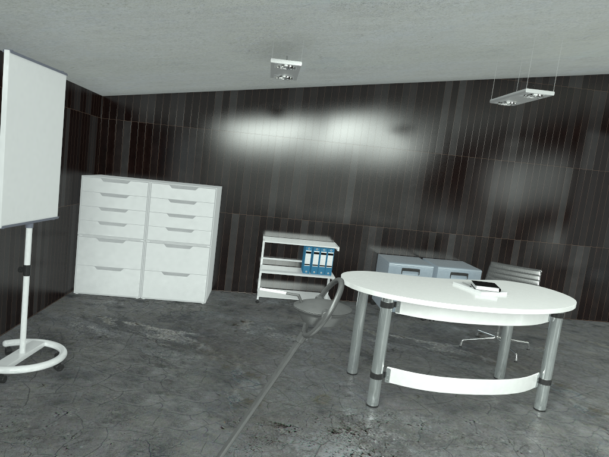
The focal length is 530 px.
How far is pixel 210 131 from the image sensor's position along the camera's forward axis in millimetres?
5665

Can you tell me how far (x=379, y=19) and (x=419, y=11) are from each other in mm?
255

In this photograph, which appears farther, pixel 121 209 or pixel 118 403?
pixel 121 209

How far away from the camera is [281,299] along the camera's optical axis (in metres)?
5.82

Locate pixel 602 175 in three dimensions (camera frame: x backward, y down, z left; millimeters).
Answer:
(-6022, -608, -3406)

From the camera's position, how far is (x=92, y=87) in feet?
16.4

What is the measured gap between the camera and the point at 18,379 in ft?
10.4

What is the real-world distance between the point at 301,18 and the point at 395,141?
2934 mm

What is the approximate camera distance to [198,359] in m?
3.80

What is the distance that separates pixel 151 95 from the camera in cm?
559

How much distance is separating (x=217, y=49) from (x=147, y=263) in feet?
7.74

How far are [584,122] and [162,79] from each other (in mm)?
4596

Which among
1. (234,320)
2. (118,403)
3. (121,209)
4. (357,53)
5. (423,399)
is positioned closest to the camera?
(118,403)

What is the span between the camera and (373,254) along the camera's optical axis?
5955mm

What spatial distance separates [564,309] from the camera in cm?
324

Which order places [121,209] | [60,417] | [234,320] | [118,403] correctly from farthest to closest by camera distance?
1. [121,209]
2. [234,320]
3. [118,403]
4. [60,417]

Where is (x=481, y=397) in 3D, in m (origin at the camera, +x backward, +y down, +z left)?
(-3.63, 1.17, -1.22)

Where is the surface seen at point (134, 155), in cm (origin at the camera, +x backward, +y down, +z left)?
(-563, -78, 181)

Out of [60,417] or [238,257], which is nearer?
[60,417]

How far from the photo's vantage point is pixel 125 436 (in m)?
2.68

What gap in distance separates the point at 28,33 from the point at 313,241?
3.43 meters

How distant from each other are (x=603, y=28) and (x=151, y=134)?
4212 mm

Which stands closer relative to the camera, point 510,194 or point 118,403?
point 118,403
